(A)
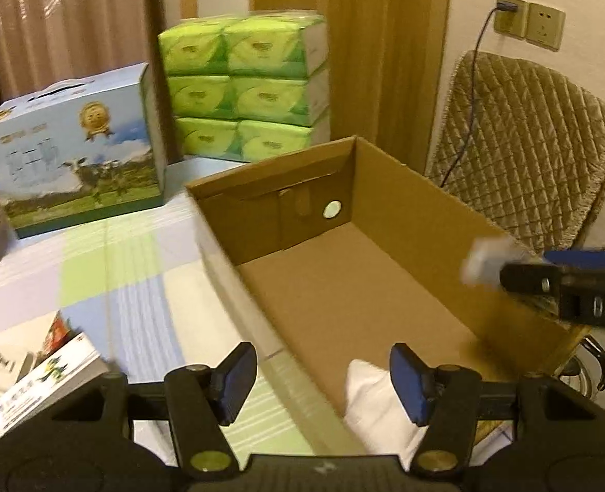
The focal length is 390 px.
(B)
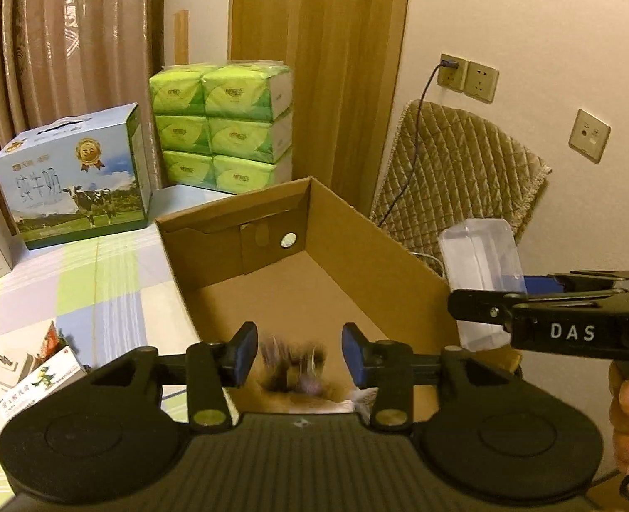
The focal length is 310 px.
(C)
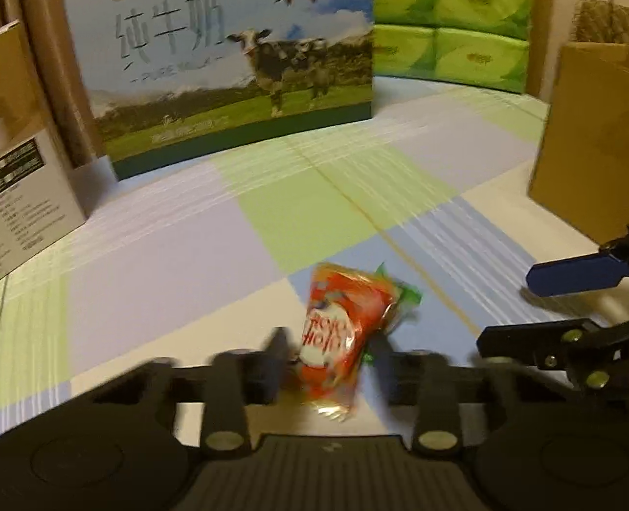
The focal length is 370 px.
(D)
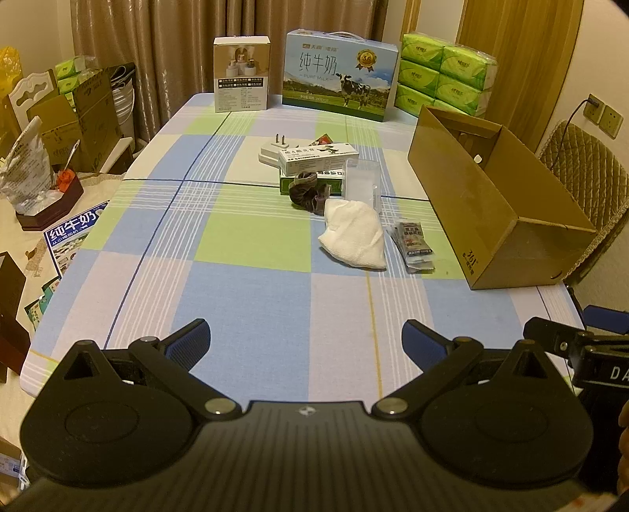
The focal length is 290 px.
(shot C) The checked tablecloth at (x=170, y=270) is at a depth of 22.4 cm.
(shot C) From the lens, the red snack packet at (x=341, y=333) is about 14.6 cm away.
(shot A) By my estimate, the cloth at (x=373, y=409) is 27.9 cm from the camera.
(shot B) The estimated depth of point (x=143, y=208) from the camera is 48.3 cm.
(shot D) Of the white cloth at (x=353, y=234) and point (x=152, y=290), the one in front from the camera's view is point (x=152, y=290).
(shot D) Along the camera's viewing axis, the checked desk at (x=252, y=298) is 32.0 cm out.
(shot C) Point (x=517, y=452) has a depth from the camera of 5.1 cm.
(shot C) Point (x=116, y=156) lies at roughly 29.5 cm from the camera.
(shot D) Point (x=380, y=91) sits 63.1 cm from the camera.
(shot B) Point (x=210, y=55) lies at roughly 58.0 cm from the camera.
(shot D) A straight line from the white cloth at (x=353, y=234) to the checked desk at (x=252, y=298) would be 14.6 cm long.
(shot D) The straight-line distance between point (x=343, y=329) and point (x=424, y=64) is 73.4 cm.
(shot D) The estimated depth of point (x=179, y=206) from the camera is 41.5 cm.
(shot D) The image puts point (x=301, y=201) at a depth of 42.6 cm.
